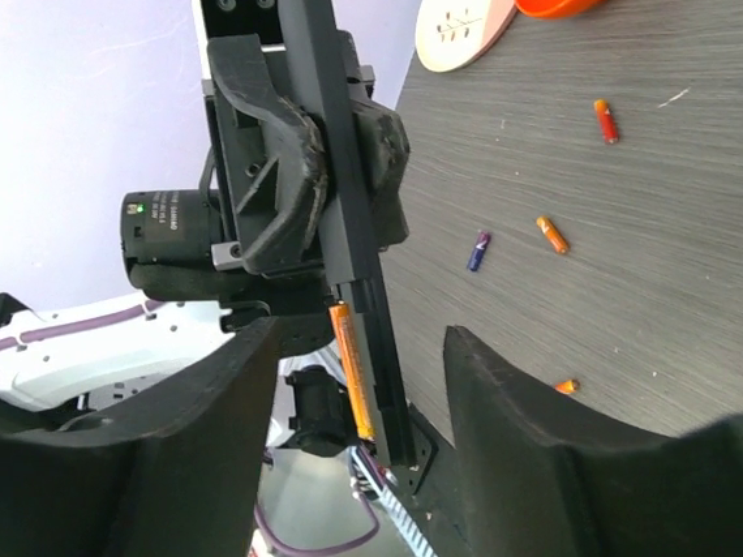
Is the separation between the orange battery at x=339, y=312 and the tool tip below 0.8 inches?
yes
